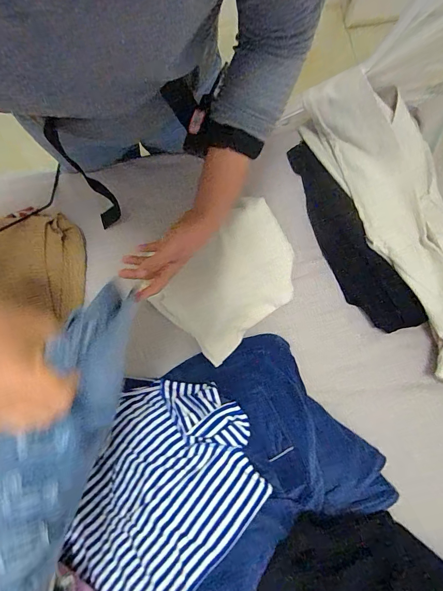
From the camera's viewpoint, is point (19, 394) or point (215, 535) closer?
point (19, 394)

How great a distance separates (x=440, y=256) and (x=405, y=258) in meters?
0.052

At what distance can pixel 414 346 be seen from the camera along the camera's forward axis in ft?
2.012

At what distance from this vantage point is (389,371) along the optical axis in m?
0.615

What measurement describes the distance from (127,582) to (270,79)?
0.634m

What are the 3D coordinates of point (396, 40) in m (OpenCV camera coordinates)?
(0.254, -0.369, 0.500)

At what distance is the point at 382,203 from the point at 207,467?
1.707ft

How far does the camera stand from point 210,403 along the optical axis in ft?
1.803

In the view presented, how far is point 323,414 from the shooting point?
0.562 meters

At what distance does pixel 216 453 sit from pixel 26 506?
28.3 centimetres

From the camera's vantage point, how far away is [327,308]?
2.117 feet

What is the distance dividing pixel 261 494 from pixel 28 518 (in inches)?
12.20

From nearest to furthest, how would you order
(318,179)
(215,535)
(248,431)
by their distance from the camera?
(215,535)
(248,431)
(318,179)

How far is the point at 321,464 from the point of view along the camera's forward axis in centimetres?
52.9

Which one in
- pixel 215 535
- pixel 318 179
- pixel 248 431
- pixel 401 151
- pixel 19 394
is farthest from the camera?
pixel 318 179

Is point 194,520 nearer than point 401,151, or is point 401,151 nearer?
point 194,520

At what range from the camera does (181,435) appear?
51.9 cm

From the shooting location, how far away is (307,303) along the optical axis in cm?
66.0

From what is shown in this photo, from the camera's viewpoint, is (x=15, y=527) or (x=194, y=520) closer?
(x=15, y=527)

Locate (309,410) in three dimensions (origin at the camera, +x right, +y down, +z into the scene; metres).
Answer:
(0.141, 0.184, 0.555)

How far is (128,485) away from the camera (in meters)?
0.514

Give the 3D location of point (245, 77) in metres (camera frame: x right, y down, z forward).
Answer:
(0.025, -0.226, 0.359)
